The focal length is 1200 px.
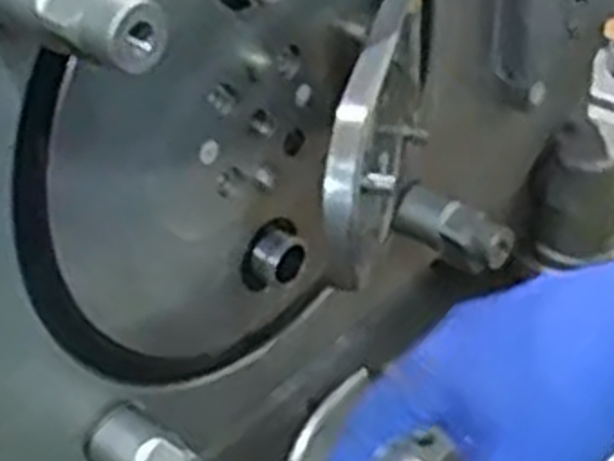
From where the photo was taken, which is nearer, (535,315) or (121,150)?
(535,315)

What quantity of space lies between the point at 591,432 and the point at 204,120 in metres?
0.22

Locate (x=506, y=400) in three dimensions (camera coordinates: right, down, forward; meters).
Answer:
(0.068, 0.058, 0.403)

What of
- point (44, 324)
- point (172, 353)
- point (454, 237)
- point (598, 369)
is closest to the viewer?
point (598, 369)

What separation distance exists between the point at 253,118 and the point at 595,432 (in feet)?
0.72

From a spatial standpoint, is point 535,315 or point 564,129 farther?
point 564,129

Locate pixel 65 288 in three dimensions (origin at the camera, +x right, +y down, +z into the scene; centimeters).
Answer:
(-9.6, 2.3, 48.8)

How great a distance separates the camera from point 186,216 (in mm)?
540

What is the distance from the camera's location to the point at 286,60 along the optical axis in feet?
1.76

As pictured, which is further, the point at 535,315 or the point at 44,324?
the point at 44,324

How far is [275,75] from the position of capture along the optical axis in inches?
20.96

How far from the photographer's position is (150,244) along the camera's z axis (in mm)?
533

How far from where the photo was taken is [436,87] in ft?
2.20

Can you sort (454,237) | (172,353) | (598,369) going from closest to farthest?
(598,369)
(172,353)
(454,237)

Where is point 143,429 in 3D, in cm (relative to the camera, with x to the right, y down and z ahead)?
(-7.1, 8.6, 52.8)

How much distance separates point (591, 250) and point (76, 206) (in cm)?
43.0

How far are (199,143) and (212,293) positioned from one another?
0.08 m

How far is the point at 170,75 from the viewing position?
0.50 meters

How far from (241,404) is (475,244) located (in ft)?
0.50

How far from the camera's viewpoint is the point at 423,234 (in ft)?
2.14

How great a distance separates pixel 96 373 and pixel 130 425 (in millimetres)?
28

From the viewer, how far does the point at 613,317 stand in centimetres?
38.2

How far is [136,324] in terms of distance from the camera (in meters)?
0.53
